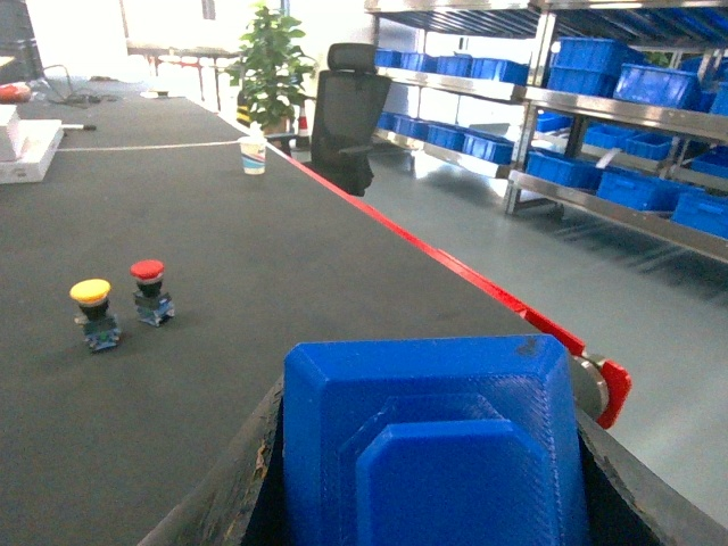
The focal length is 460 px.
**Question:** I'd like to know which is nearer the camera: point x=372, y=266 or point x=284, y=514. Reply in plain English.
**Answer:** Should be point x=284, y=514.

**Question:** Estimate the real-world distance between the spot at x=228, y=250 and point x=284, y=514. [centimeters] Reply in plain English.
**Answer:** Roughly 78.4 cm.

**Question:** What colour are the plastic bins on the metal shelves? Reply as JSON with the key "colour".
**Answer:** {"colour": "blue"}

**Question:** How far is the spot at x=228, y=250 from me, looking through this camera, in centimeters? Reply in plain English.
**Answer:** It's 81.0 cm away.

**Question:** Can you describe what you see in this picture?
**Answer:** A long dark table with a red edge holds two small objects with round coloured tops and a cup, with a blue object close to the camera, and a black office chair, a green plant and metal shelves of plastic bins beyond.

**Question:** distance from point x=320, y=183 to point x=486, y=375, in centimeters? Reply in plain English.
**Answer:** That's roughly 116.2 cm.

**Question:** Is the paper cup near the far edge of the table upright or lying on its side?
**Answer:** Upright

